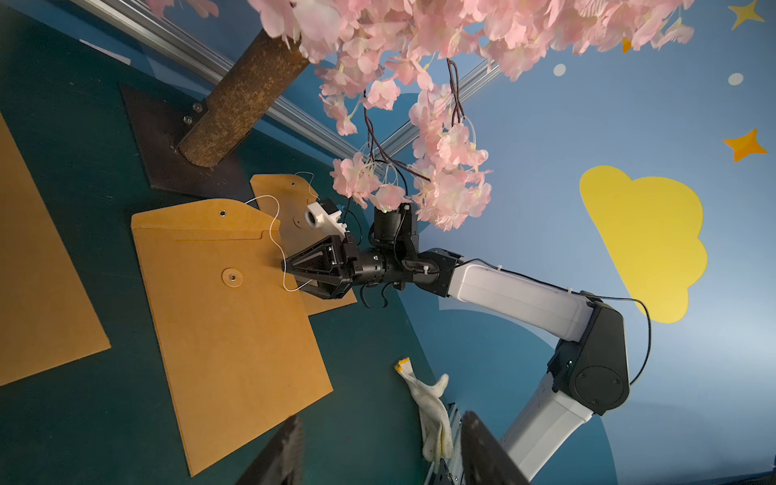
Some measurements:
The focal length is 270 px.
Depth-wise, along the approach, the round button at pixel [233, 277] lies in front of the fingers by 243 millimeters.
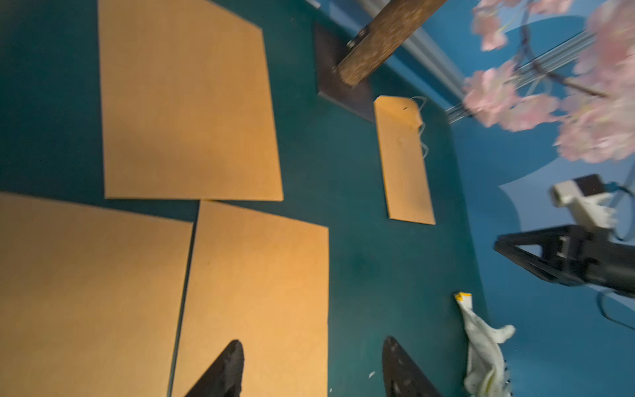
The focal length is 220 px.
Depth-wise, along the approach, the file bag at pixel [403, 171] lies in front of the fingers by 398 millimeters.
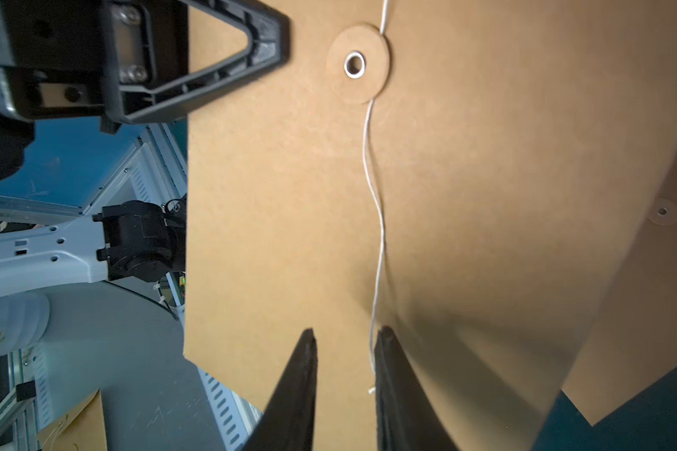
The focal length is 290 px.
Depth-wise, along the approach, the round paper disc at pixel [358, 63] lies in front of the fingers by 39 millimeters.
